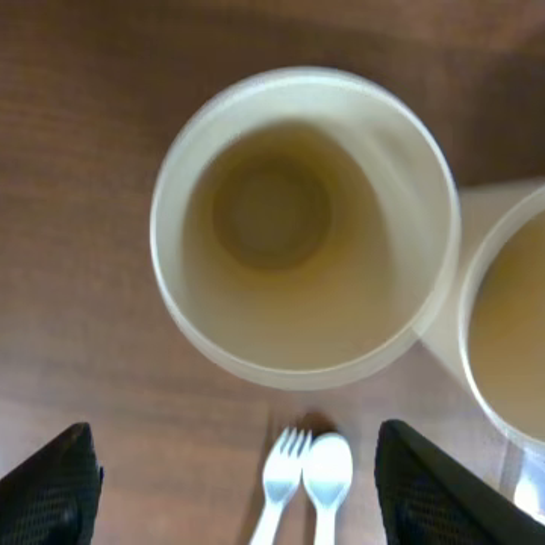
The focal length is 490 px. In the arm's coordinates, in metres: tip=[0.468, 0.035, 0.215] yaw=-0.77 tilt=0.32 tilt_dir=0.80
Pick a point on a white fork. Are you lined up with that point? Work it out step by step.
White fork: at (289, 451)
Spot straight below the gripper: (239, 358)
Offset right in the picture ≈ 0.034 m
Offset up in the picture ≈ -0.116 m
Picture right, in the arm's axes = (cos(yaw), sin(yaw)) = (cos(-0.77), sin(-0.77)) = (0.718, -0.696)
Picture up, in the arm's axes = (-sin(yaw), cos(yaw)) = (0.696, 0.718)
Move = offset right · picture right + offset up · picture up = 0.034 · (0.718, -0.696) + (-0.116) · (0.696, 0.718) = (-0.056, -0.107) m
New position = tip + move = (0.468, 0.035) + (-0.056, -0.107) = (0.412, -0.072) m
Length of the move = √((-0.056)² + (-0.107)²) = 0.121 m
Lined up (within 0.02 m)? 0.121 ≥ 0.02, so no
